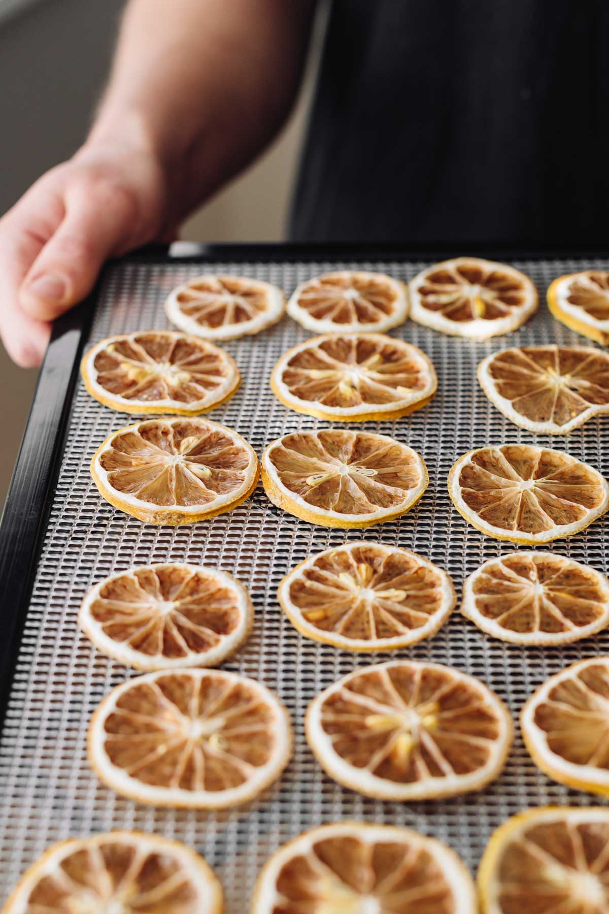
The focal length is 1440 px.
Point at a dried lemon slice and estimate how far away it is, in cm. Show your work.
Position in the image: (410, 731)
Opposite edges: (306, 726), (510, 737)
Span in the image = sqrt((510 - 306)^2 + (737 - 726)^2) = 204 px
Physical span ≈ 5.1 cm
Distance = focal length * physical span / span in the image = 1440 * 5.1 / 204 = 36.0 cm
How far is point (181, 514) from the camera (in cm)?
41.7
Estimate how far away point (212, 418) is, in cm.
46.2
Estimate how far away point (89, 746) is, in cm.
35.7
